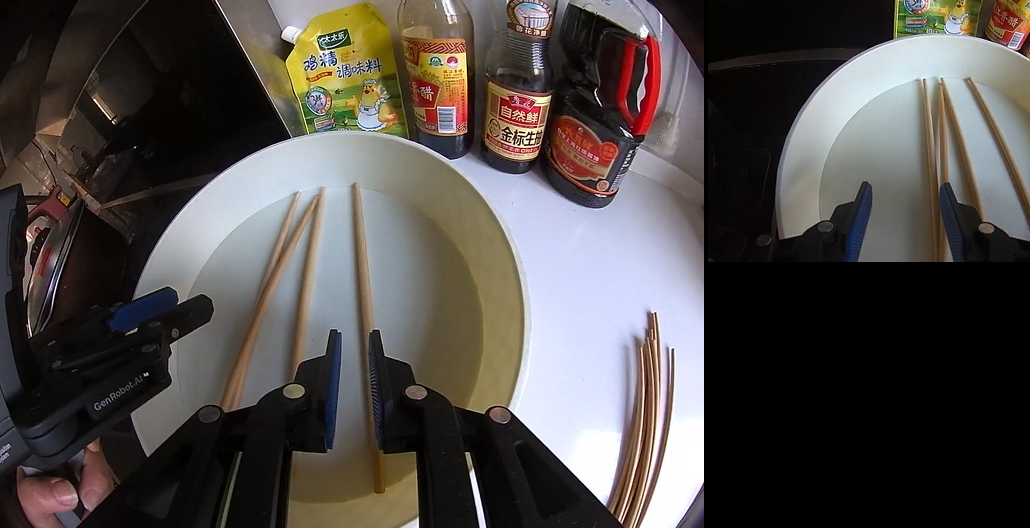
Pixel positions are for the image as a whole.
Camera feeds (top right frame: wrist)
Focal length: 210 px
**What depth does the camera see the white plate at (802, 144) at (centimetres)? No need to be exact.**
Roughly 16 centimetres from the viewpoint.

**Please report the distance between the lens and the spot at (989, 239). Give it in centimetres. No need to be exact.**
It's 6 centimetres away.

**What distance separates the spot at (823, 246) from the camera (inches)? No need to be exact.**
Close to 3 inches.

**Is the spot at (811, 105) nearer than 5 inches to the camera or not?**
No.

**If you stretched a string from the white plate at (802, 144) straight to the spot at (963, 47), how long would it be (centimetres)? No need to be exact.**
That's roughly 18 centimetres.

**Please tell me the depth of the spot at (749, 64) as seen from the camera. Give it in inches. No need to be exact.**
Roughly 13 inches from the viewpoint.

